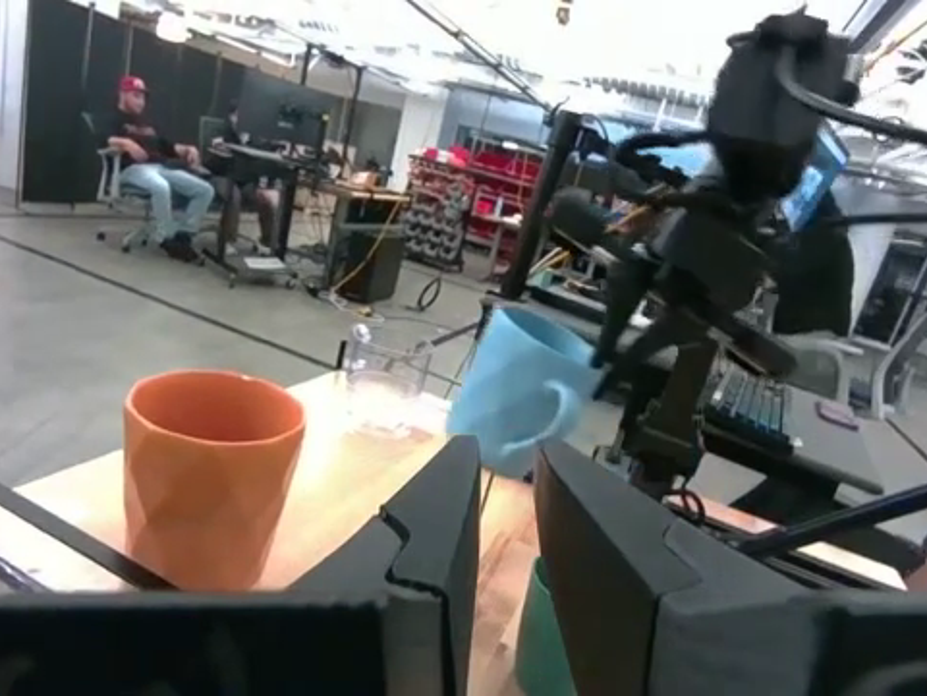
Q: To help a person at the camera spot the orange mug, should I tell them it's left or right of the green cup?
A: left
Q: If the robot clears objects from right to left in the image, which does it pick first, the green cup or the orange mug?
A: the green cup
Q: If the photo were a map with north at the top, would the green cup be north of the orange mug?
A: no
